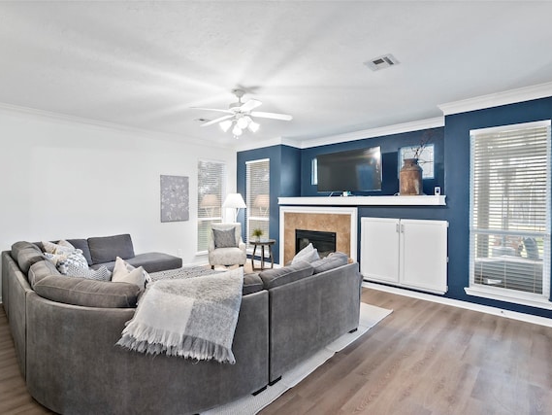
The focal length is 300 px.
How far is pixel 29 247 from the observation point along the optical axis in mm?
3247

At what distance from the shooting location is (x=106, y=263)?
4298 mm

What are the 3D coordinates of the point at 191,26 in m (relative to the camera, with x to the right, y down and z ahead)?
(-0.62, -1.32, 2.19)

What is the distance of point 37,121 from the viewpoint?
411 cm

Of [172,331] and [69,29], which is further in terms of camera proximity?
[69,29]

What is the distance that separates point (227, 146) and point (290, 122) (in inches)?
85.9

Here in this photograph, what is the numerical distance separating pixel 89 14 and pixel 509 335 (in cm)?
468

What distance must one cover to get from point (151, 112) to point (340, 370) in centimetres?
393

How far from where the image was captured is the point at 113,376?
170 centimetres

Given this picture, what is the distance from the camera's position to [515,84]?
331cm

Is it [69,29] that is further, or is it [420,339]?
[420,339]

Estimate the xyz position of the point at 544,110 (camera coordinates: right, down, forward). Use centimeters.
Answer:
(299, -108, 342)

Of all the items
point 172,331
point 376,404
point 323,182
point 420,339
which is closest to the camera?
point 172,331

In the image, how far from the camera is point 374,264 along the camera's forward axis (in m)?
4.81

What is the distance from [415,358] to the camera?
267 cm

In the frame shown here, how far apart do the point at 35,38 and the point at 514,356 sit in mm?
4843

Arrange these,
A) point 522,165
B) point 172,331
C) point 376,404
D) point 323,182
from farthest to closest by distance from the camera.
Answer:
point 323,182 → point 522,165 → point 376,404 → point 172,331

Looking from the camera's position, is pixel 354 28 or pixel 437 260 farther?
pixel 437 260

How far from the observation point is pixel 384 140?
17.0 ft

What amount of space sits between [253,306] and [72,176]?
12.8ft

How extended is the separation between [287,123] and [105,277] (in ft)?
11.3

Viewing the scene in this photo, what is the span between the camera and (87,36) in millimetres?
2314

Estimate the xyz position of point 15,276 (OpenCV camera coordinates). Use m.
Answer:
(-2.24, 0.59, 2.53)
